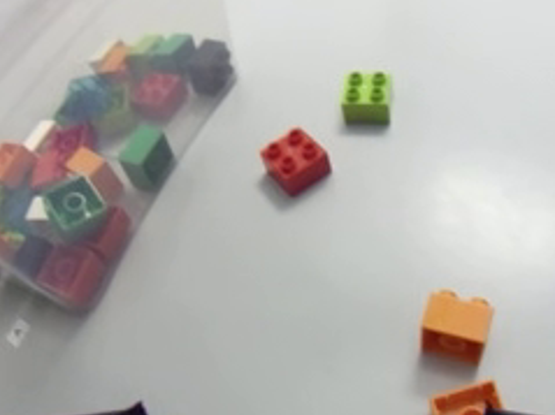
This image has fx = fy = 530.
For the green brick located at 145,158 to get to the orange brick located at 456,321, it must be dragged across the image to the right.
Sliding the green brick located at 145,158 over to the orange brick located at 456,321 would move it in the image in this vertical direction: down.
